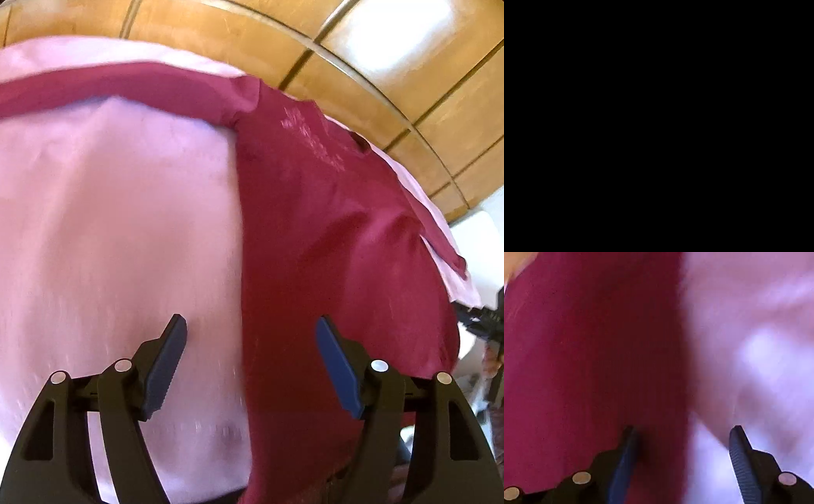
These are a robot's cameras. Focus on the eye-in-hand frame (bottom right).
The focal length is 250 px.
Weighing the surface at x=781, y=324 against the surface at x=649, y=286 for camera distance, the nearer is the surface at x=781, y=324.
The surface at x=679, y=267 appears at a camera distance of 19.8 centimetres.
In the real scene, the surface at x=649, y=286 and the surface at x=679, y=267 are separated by 3.1 centimetres, point to point.
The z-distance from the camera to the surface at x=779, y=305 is 14.4 centimetres.
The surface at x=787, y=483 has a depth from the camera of 7.2 centimetres.
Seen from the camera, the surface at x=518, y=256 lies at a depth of 59.5 centimetres.
